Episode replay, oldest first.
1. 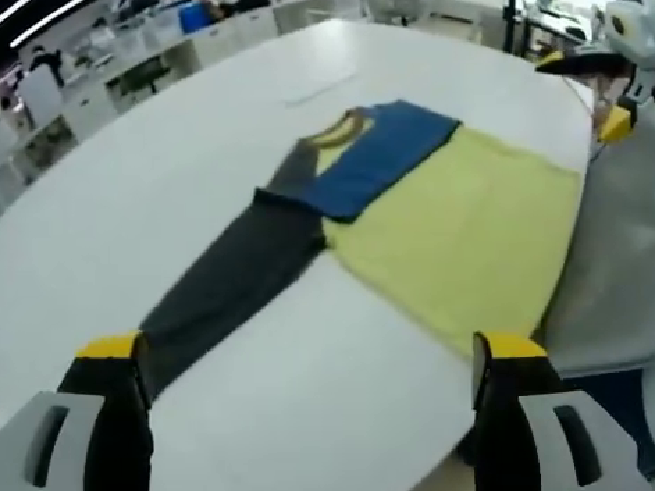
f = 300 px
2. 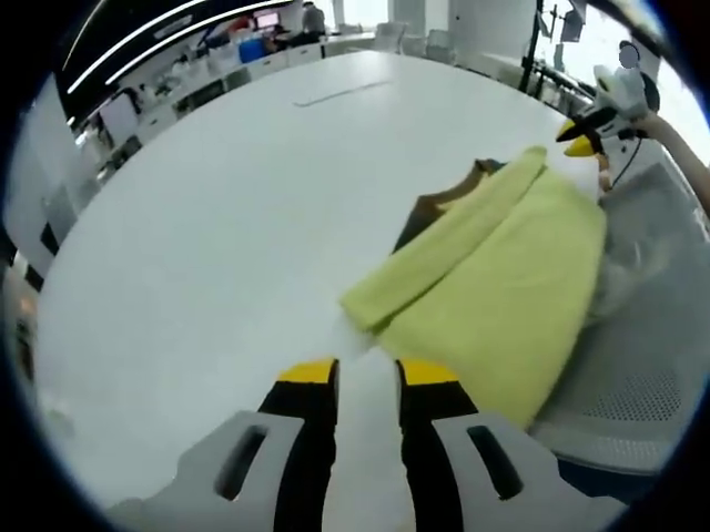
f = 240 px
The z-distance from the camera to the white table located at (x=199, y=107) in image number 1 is 66.2 cm.
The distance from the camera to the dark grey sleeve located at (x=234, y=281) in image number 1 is 33.4 cm.
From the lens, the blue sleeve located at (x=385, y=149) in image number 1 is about 43.9 cm away.
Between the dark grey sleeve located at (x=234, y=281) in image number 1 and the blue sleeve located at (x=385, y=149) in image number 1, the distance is 29.8 cm.
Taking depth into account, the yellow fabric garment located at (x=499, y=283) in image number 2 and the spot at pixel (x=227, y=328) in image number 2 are 23.6 cm apart.
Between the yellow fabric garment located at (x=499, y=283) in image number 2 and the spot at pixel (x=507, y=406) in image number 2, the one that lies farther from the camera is the yellow fabric garment located at (x=499, y=283) in image number 2.
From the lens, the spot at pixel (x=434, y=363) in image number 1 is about 25.2 cm away.
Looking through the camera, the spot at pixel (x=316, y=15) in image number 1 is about 190.0 cm away.
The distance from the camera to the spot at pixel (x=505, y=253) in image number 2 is 19.1 cm.
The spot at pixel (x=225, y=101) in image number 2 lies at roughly 58.2 cm from the camera.
